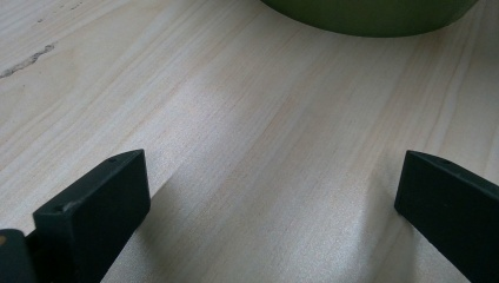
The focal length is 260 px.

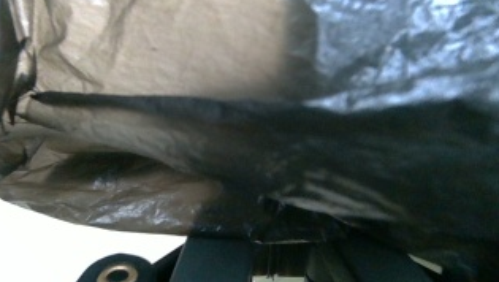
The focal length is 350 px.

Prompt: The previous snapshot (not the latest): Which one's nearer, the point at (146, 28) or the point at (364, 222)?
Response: The point at (364, 222)

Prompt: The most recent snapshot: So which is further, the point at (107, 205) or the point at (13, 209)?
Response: The point at (13, 209)

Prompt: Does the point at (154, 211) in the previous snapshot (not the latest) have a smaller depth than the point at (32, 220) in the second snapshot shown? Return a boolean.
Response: True

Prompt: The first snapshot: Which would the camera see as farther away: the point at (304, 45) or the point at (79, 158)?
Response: The point at (304, 45)

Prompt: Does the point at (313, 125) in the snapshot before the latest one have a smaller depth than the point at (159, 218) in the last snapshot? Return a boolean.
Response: False

